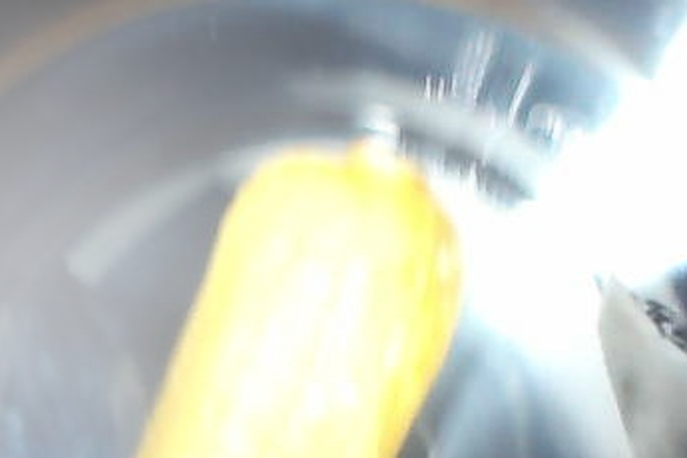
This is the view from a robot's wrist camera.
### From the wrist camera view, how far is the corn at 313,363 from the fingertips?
0.013 m

